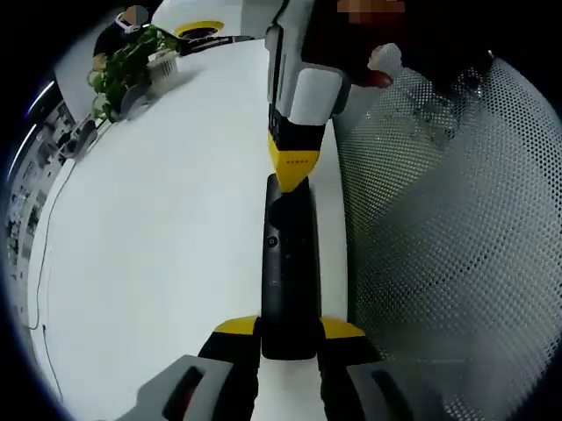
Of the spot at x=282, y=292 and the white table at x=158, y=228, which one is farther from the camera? the white table at x=158, y=228
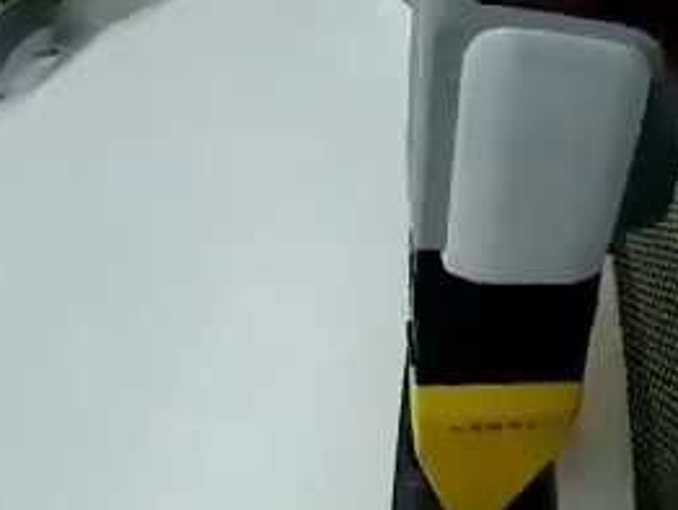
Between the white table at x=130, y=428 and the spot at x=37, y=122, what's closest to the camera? the white table at x=130, y=428
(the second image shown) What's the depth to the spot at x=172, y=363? ~18.2 centimetres
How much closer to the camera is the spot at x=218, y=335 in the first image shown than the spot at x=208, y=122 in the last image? 21.0 centimetres
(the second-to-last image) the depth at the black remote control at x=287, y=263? ~11.7 centimetres
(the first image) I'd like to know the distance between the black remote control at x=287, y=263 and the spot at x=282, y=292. ~1.9 centimetres
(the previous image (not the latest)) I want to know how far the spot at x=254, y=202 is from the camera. ~16.6 centimetres
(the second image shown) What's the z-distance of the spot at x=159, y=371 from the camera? ~18.1 centimetres
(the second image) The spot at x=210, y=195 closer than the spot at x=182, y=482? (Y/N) N
